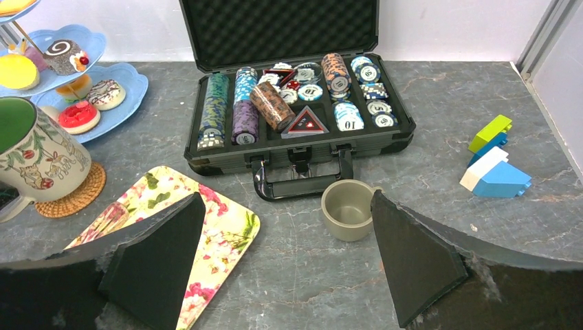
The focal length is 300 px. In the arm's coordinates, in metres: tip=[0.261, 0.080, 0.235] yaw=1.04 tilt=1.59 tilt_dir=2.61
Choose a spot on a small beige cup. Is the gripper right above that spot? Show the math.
Small beige cup: pixel (346, 196)
Where the gripper would land: (310, 315)
Error right in the image: about 0.053 m
Error up in the image: about 0.131 m
Image right, in the arm's axes = (cos(yaw), sin(yaw)) = (cos(1.04), sin(1.04)) = (0.506, 0.862)
Image up, in the arm's axes = (-sin(yaw), cos(yaw)) = (-0.862, 0.506)
Move = error right * image right + error up * image up = 0.053 * (0.506, 0.862) + 0.131 * (-0.862, 0.506) = (-0.086, 0.112) m
Goal = tip + move = (0.261, 0.080) + (-0.086, 0.112) = (0.175, 0.192) m
Length of the move = sqrt((-0.086)^2 + 0.112^2) = 0.141 m
Lined up (within 0.02 m)? 0.141 >= 0.02, so no
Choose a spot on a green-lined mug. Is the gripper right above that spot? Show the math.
Green-lined mug: pixel (45, 161)
Where the gripper would land: (310, 315)
Error right in the image: about -0.331 m
Error up in the image: about 0.166 m
Image right, in the arm's axes = (cos(yaw), sin(yaw)) = (cos(1.04), sin(1.04)) = (0.506, 0.862)
Image up, in the arm's axes = (-sin(yaw), cos(yaw)) = (-0.862, 0.506)
Move = error right * image right + error up * image up = -0.331 * (0.506, 0.862) + 0.166 * (-0.862, 0.506) = (-0.311, -0.201) m
Goal = tip + move = (0.261, 0.080) + (-0.311, -0.201) = (-0.050, -0.121) m
Length of the move = sqrt((-0.311)^2 + (-0.201)^2) = 0.370 m
Lined up (within 0.02 m)? 0.370 >= 0.02, so no
